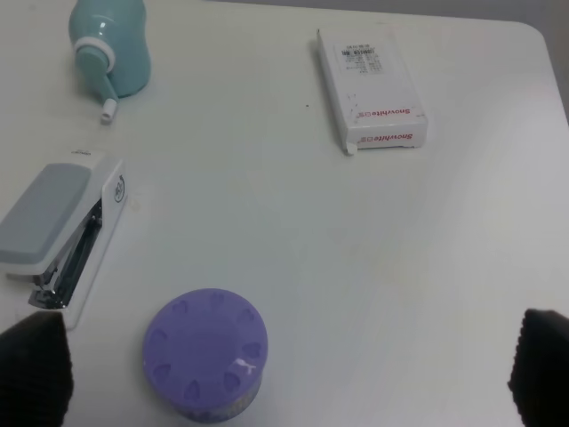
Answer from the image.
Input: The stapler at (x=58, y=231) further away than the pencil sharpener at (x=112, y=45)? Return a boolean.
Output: false
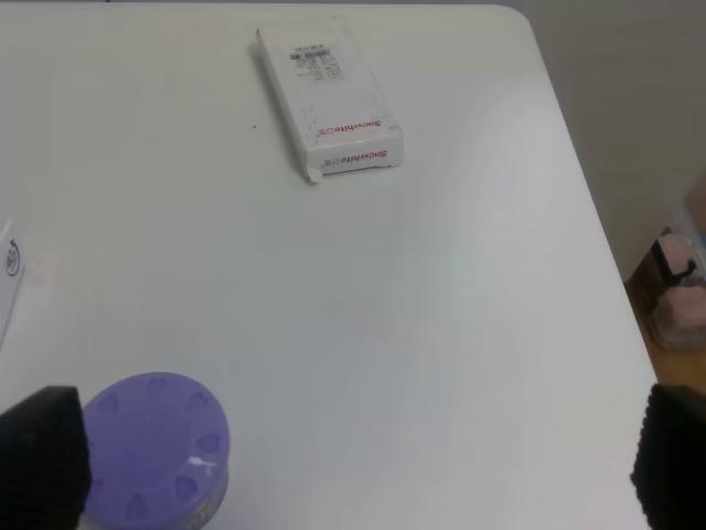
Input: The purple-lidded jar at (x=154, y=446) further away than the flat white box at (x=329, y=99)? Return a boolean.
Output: false
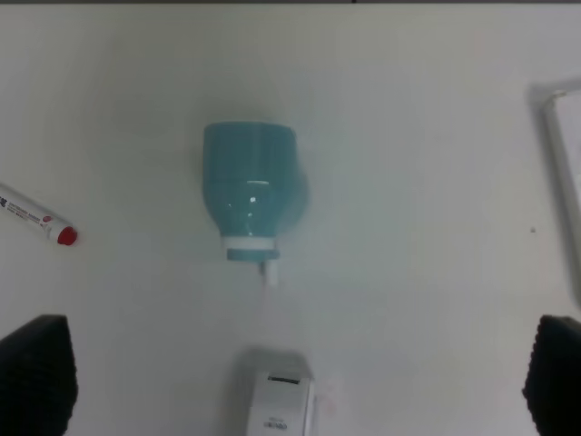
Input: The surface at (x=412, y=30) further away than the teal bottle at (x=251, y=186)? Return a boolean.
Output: true
